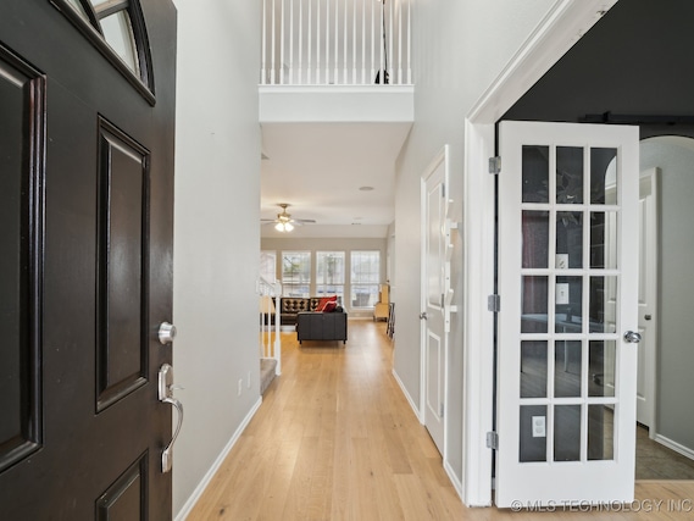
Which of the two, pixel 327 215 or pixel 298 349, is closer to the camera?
pixel 298 349

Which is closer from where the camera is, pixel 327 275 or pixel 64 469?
pixel 64 469

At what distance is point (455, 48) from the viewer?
2.27 m

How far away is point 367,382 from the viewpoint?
4.29m

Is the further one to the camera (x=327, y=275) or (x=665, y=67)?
(x=327, y=275)

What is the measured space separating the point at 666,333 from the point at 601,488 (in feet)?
5.07

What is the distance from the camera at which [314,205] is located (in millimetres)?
7474

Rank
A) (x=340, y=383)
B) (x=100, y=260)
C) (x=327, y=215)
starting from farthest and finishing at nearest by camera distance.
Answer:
(x=327, y=215) → (x=340, y=383) → (x=100, y=260)

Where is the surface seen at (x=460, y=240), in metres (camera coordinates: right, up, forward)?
(0.68, 0.12, 2.15)

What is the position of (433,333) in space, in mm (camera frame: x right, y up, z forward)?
(668, -565, 2776)

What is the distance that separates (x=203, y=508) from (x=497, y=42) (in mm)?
2789

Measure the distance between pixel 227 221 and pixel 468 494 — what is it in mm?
2229

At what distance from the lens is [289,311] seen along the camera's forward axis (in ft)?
29.6

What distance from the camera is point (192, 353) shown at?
1.91 meters

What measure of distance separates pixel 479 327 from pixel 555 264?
0.56m

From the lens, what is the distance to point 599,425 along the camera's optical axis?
2019 mm

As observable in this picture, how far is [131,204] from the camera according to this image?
2.66 ft

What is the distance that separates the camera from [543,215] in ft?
6.58

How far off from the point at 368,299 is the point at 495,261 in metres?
9.14

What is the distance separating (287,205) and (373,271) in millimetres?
4531

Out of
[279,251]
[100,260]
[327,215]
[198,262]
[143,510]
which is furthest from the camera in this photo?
[279,251]

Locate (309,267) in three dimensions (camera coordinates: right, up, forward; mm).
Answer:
(-1170, -225, 11030)

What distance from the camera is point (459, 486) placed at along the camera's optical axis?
81.8 inches
